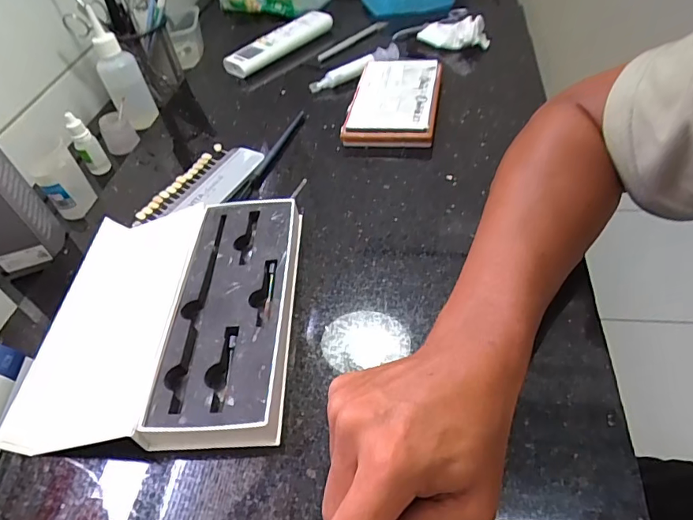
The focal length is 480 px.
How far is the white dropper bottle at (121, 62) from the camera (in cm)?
57.9
